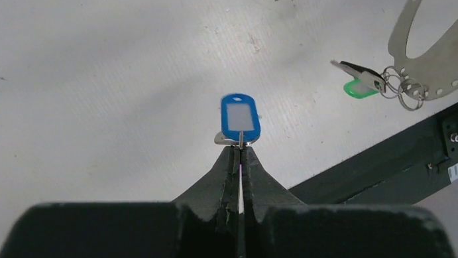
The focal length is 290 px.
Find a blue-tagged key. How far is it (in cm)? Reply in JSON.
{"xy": [239, 114], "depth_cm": 16.7}
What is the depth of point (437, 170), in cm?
43.6
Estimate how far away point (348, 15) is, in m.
0.354
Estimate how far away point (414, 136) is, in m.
0.414
